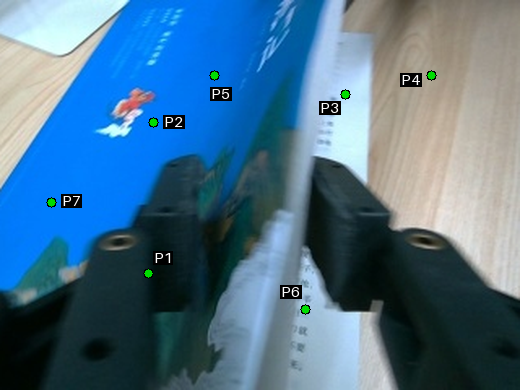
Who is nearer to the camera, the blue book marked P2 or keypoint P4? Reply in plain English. Between keypoint P4 and the blue book marked P2, the nearer to the camera turns out to be the blue book marked P2.
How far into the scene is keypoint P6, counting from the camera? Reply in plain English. Along the camera's viewing axis, keypoint P6 is 6.3 inches out.
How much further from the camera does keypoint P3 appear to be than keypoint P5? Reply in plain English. The additional distance from the camera to keypoint P3, beyond keypoint P5, is 1.7 inches.
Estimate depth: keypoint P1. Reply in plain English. Measured from the camera, keypoint P1 is 2.5 inches away.
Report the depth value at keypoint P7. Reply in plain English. Keypoint P7 appears at a camera distance of 6.4 inches.
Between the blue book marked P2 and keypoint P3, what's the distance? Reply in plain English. The estimated distance from keypoint P3 to the blue book marked P2 is 4.9 inches.
